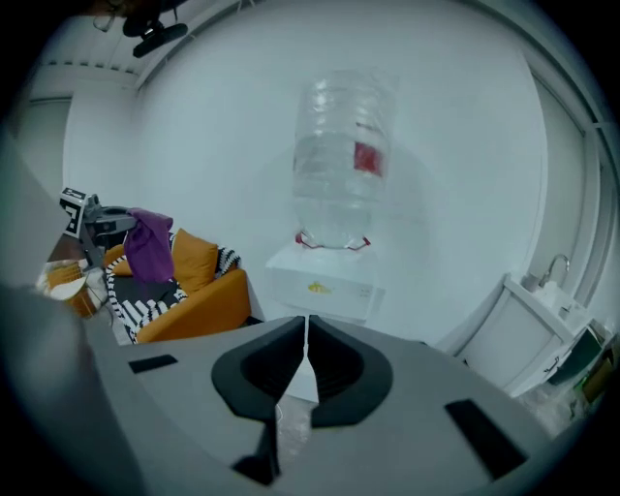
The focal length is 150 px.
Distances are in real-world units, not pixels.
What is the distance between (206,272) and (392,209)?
3.330 feet

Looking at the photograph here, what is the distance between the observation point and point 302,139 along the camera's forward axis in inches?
11.98

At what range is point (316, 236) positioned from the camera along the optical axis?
38.8cm

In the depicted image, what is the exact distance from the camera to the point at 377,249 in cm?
64.1

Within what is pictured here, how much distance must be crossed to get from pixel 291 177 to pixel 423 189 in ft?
1.971

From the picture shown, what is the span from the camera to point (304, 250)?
1.356 feet

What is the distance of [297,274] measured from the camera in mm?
339

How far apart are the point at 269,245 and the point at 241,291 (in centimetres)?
39.7

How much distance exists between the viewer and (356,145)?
26.7 centimetres

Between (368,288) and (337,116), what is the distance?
1.278 feet

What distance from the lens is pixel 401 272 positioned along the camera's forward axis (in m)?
0.639

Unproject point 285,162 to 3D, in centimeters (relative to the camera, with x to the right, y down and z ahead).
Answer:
(-12.0, -40.0, 63.5)

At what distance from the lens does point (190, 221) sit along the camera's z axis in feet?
3.065

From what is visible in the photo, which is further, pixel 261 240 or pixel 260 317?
pixel 260 317

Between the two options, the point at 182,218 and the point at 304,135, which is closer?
the point at 304,135

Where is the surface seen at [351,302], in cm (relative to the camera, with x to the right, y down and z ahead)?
(9.6, 13.4, 32.6)
